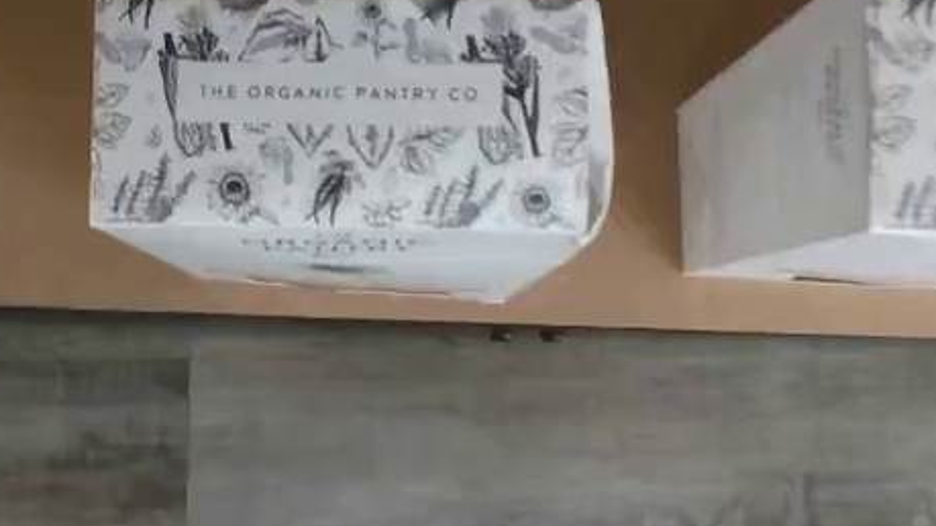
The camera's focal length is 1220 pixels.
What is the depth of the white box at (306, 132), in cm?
28.7
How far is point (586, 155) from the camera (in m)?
0.283
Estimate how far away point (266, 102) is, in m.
0.289
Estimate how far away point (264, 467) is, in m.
0.538
